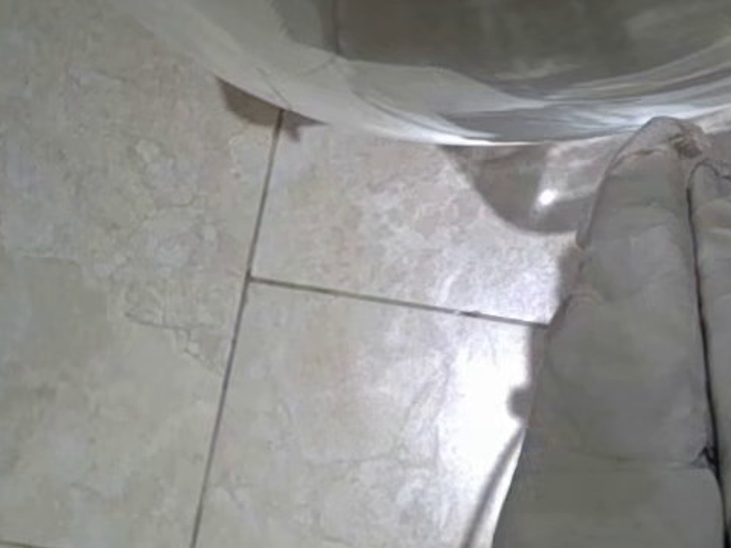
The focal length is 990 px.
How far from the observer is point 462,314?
718 mm

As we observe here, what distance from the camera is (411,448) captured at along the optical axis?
71.7 cm

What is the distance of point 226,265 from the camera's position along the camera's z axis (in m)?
0.76

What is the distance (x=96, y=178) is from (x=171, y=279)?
0.310 feet

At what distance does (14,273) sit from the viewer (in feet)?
2.58

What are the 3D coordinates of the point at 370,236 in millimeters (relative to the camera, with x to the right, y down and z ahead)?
(7, -28, 737)

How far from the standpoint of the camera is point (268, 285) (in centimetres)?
74.9

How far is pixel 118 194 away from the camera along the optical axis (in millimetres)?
778

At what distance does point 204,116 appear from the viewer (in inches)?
30.35

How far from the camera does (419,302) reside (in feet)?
2.38

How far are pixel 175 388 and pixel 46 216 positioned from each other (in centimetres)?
16.0

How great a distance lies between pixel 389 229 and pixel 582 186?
145mm

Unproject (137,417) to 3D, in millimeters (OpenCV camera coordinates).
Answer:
(-155, 101, 759)

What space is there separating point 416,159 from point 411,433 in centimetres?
20.0

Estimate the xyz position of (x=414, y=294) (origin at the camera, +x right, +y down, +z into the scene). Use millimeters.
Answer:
(38, 14, 726)

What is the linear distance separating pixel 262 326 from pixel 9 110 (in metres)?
0.25

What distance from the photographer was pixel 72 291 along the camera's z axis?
2.550 feet

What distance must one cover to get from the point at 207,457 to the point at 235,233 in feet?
0.53
